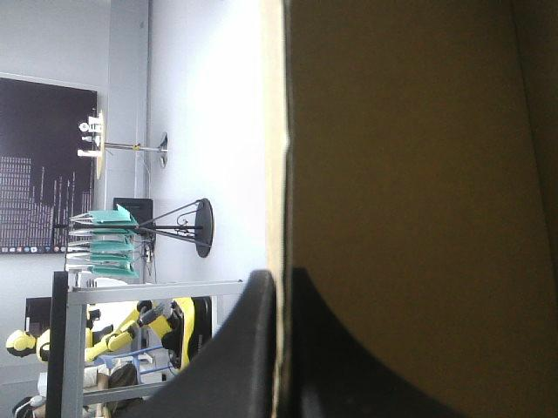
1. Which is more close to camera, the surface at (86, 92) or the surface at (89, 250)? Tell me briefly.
The surface at (89, 250), I think.
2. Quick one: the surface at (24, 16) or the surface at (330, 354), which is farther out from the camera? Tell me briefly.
I'd go with the surface at (24, 16).
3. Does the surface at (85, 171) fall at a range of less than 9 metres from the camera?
Yep.
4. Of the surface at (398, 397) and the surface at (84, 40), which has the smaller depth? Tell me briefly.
Looks like the surface at (398, 397).
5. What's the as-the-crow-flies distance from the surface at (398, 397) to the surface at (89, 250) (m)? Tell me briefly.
That's roughly 4.77 metres.
